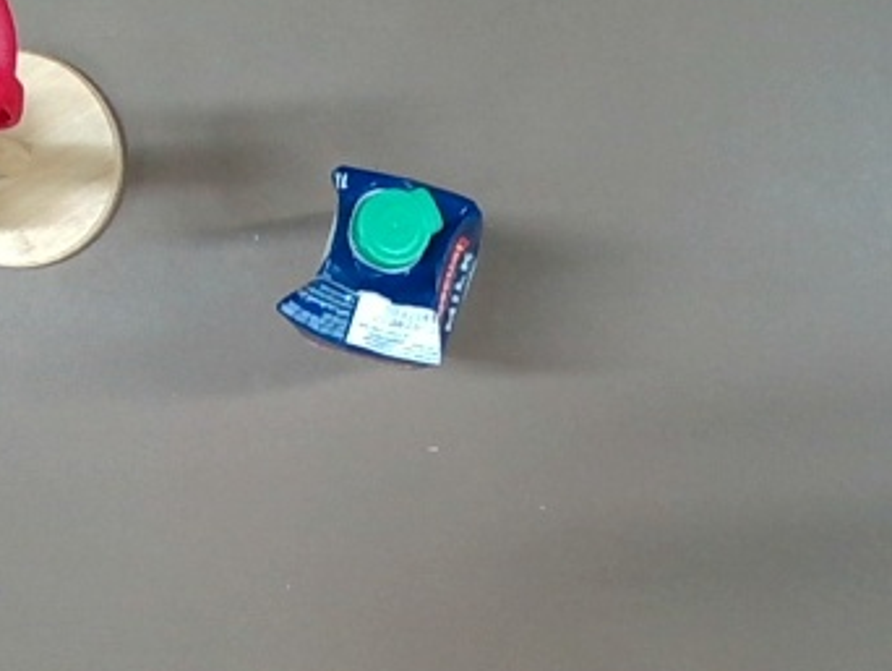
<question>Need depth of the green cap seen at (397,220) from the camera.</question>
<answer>~15.9 inches.</answer>
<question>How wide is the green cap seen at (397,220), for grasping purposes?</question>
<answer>~1.4 inches.</answer>
